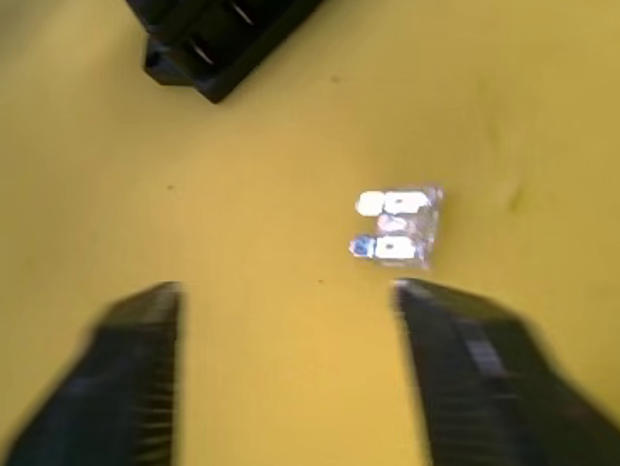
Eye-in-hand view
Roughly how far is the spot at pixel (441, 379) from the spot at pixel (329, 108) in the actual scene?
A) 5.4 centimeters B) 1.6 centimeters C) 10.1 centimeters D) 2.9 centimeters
C
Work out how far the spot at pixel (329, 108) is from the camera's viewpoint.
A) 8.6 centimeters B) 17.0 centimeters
B
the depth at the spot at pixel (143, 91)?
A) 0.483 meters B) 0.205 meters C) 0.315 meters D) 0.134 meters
B
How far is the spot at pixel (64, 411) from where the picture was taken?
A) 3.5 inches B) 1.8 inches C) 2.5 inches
C
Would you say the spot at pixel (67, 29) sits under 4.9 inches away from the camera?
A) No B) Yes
A
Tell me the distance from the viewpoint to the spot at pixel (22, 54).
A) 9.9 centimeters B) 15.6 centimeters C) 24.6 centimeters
C
